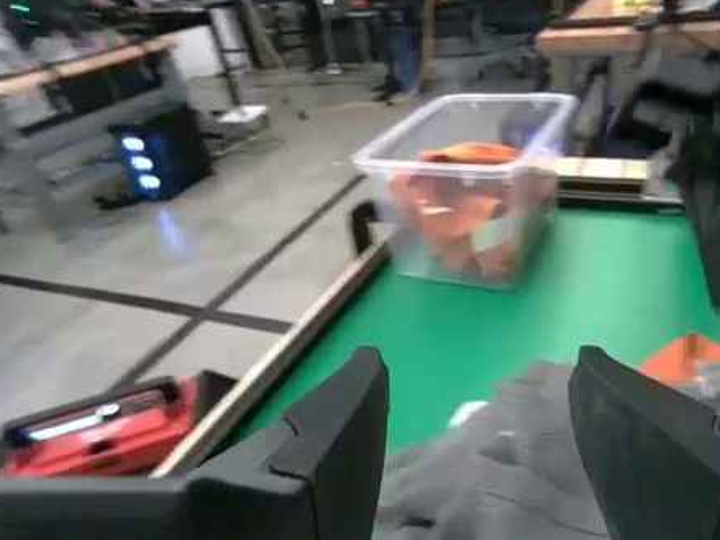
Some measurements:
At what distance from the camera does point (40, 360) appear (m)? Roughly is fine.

2.3 meters

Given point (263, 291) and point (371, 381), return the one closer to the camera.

Point (371, 381)

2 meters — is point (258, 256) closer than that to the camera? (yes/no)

No

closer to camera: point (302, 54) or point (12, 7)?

Point (12, 7)

